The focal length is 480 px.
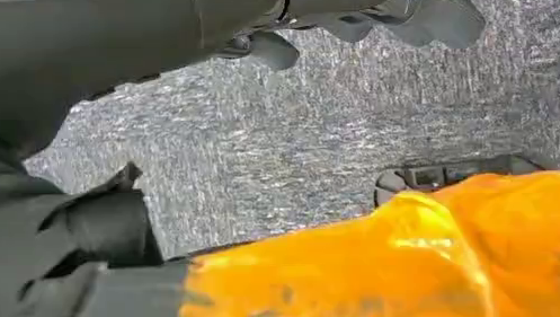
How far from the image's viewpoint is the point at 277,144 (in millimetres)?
717

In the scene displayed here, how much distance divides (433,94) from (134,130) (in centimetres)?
53.2

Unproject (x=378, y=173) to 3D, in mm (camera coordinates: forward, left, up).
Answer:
(633, -131, -19)

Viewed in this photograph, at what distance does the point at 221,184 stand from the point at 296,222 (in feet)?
0.475

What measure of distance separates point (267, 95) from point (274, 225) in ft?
0.650

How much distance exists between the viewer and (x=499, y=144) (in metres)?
0.535

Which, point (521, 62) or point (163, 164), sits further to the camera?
point (163, 164)

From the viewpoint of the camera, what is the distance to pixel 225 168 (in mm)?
783

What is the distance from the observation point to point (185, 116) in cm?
80.8

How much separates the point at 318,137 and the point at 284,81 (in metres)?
0.092

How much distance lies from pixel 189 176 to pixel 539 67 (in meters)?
0.561

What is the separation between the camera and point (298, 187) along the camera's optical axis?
0.713 m

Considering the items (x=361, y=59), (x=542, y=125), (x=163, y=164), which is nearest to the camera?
(x=542, y=125)

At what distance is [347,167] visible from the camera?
2.157 feet

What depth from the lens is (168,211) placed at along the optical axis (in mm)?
877

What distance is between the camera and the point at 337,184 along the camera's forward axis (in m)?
0.673

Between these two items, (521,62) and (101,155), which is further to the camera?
(101,155)

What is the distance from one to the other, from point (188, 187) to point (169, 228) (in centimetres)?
9.6

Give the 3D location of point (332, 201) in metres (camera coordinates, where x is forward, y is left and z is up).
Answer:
(0.684, -0.077, -0.061)

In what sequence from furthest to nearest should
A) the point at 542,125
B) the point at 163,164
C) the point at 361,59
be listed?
the point at 163,164 → the point at 361,59 → the point at 542,125

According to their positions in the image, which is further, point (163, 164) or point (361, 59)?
point (163, 164)

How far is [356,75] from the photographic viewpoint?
62.2cm

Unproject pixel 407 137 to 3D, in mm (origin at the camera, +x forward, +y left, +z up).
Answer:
(600, -163, 27)
